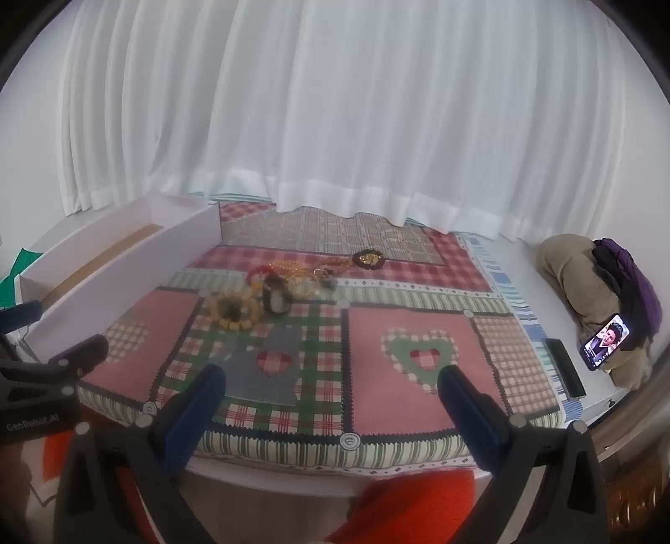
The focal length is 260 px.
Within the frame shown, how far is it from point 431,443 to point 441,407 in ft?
0.18

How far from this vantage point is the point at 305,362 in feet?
1.10

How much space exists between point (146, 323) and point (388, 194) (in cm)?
68.9

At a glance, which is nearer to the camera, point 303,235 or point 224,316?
point 224,316

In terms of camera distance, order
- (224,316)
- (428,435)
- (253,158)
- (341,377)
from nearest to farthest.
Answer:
(428,435) < (341,377) < (224,316) < (253,158)

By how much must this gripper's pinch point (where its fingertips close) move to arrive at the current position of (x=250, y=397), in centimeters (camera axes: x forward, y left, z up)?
(15.2, 9.8, -9.5)

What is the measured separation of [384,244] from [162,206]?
23.78 inches

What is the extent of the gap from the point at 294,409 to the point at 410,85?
77.6cm

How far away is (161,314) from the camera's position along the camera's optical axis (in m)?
0.36

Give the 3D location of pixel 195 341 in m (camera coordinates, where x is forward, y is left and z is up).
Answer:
(0.335, 0.198, -0.077)

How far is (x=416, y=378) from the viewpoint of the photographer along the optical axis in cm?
32.6

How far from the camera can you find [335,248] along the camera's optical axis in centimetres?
58.0

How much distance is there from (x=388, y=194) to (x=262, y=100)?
1.586 feet

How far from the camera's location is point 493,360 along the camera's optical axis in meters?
0.36

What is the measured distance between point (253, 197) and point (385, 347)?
0.66 m

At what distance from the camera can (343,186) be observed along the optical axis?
68.6cm

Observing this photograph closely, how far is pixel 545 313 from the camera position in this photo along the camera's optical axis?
481mm

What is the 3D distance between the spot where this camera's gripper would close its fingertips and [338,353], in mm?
230

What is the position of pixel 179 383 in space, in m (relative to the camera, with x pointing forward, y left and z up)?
(0.271, 0.193, -0.120)

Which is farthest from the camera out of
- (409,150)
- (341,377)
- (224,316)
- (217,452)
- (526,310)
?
(409,150)

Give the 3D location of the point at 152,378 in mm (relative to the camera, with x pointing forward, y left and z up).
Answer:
(267, 238, -119)

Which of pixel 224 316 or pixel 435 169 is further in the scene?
pixel 435 169

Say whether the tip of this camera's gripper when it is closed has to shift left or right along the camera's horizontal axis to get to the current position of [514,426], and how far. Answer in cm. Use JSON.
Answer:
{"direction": "right", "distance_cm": 5.8}

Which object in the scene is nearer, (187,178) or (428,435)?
(428,435)

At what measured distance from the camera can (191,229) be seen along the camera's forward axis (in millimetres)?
453

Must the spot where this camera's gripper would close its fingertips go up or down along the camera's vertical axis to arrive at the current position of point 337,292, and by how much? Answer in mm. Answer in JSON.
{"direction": "up", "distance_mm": 30}

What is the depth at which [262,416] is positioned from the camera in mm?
263
